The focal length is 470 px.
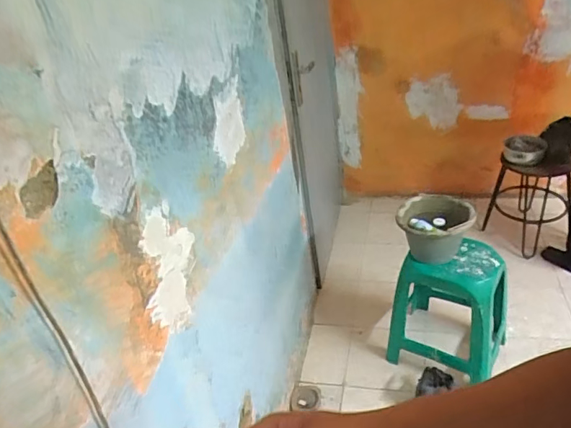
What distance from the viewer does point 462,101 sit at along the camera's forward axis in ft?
7.964

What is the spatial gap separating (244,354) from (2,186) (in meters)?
0.901

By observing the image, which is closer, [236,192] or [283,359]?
[236,192]

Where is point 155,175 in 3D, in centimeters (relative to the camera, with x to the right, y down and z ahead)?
(-23.2, -6.9, 85.8)

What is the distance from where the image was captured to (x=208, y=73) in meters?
1.084

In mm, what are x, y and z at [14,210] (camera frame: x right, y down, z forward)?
(-315, -5, 569)

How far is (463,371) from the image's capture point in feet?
5.364

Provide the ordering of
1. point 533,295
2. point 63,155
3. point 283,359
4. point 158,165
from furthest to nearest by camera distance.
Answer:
point 533,295 → point 283,359 → point 158,165 → point 63,155

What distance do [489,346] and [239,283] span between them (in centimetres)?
100.0

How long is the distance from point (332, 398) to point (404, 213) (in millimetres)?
749

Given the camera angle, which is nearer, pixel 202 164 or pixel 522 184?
pixel 202 164

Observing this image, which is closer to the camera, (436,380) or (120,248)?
(120,248)

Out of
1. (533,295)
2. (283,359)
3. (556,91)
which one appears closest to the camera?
(283,359)

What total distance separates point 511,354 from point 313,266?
907mm

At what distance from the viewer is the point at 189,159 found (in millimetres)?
1001

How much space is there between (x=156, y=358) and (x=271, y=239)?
0.814 m

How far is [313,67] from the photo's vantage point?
2.150 metres

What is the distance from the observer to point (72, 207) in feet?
2.188

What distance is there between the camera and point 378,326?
1.961m

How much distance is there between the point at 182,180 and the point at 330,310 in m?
1.310

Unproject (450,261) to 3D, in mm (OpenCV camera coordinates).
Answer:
(567, 165, 1568)

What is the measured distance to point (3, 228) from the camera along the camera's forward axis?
555 mm

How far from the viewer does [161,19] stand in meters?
0.873
